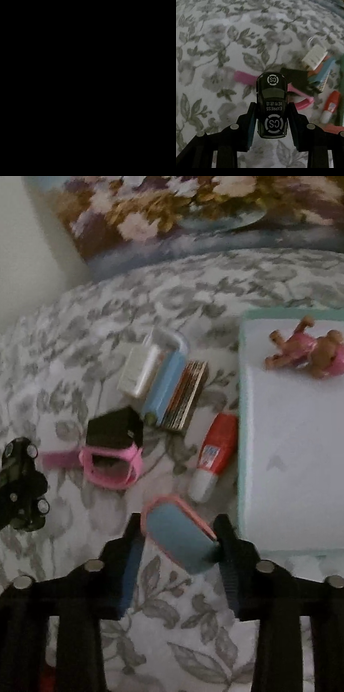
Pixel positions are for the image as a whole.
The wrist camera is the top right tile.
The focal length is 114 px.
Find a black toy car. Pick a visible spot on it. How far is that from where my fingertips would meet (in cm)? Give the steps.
Where the fingertips would meet: at (270, 105), depth ~ 13.1 cm
Black toy car: at (272, 106), depth ~ 10.0 cm
Ahead = object depth - fingertip depth = 10.0 - 13.1 = -3.1 cm
Right of the fingertips ~ 0.1 cm
Down from the fingertips ~ -0.7 cm
Distance = sqrt(ahead**2 + right**2 + down**2) = sqrt((-3.1)**2 + 0.1**2 + (-0.7)**2) = 3.2 cm
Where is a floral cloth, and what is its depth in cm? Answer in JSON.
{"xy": [207, 45], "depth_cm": 22.4}
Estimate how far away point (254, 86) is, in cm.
20.7
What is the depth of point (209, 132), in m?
0.161
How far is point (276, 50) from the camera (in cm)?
24.9
